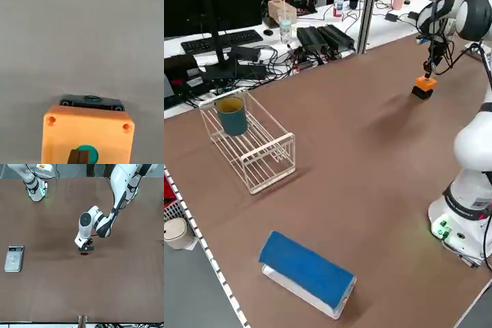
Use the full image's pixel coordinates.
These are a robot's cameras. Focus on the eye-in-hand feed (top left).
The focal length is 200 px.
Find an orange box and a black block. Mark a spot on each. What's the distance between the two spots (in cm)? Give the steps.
Orange box: pixel (58, 134), depth ≈ 16.7 cm
Black block: pixel (76, 100), depth ≈ 21.3 cm
Difference across the image ≈ 3.0 cm
Depth difference = 21.3 - 16.7 = 4.6 cm
Straight-line distance = √(difference across the image² + depth difference²) = √(3.0² + 4.6²) = 5.5 cm
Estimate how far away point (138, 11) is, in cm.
22.7
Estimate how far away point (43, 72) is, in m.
0.238
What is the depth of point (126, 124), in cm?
17.1
